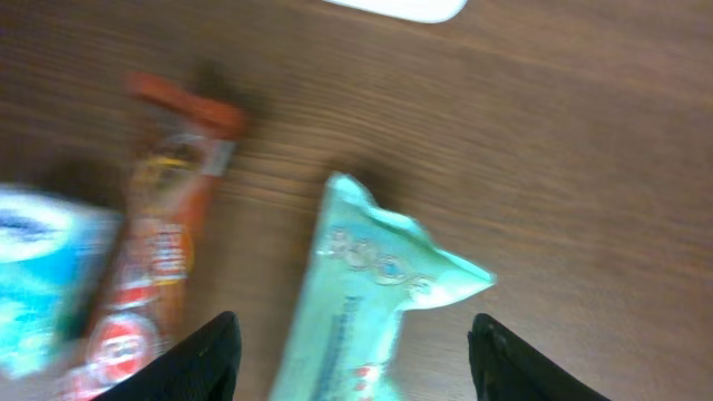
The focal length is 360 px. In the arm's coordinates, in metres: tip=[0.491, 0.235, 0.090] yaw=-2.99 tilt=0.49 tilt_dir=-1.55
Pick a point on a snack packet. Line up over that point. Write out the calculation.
Snack packet: pixel (382, 273)
Going straight down, the gripper lands at: (344, 288)
Offset right in the picture ≈ 0.016 m
Offset up in the picture ≈ 0.007 m
Picture right, in the arm's axes = (cos(yaw), sin(yaw)) = (cos(-2.99), sin(-2.99)) = (-0.989, -0.151)
Picture up, in the arm's axes = (-sin(yaw), cos(yaw)) = (0.151, -0.989)
Move = offset right × picture right + offset up × picture up = 0.016 × (-0.989, -0.151) + 0.007 × (0.151, -0.989) = (-0.015, -0.009) m
Target = tip + move = (0.491, 0.235) + (-0.015, -0.009) = (0.476, 0.226) m
Distance to move = √((-0.015)² + (-0.009)²) = 0.017 m
Already lined up (within 0.02 m)? 0.017 < 0.02, so yes
